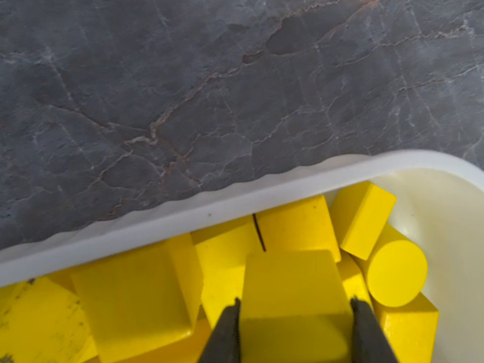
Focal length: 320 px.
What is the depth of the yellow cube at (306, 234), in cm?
13.5
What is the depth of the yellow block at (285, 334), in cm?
7.8
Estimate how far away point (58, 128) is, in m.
0.145
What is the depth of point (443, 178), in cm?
11.5
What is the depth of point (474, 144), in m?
0.185
